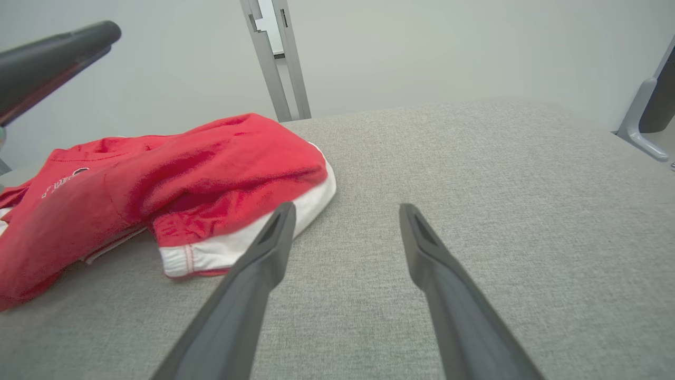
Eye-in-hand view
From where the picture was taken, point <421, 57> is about 62.1 cm away.
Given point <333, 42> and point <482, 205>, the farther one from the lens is point <333, 42>.
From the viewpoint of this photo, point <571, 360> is 12.8 cm away.
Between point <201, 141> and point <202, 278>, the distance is 10.2 cm.
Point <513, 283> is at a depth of 16.2 cm.
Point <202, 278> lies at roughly 19.3 cm from the camera.
